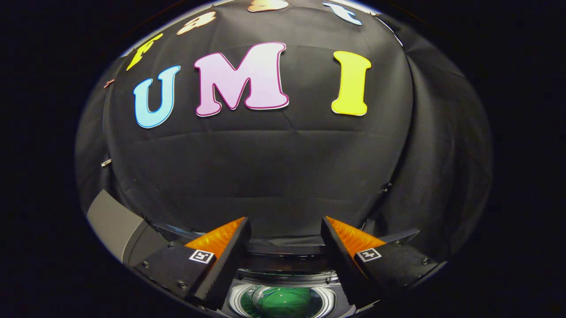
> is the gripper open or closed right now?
it's open, with a clear gap between the two fingers.
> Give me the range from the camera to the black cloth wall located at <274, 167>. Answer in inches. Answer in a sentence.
The depth is 22.8 in.
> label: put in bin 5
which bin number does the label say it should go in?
it should go in bin 5.
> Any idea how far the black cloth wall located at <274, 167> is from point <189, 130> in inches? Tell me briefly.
Around 15.7 in.
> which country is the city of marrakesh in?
morocco
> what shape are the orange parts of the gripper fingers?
roughly triangular
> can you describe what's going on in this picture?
it's a fisheye view of colorful letters laid out on black fabric, with a pink m between a blue u and a yellow i. two black and orange gripper fingers come in from the bottom, and there's a shiny rounded thing with a green look between them at the bottom edge.
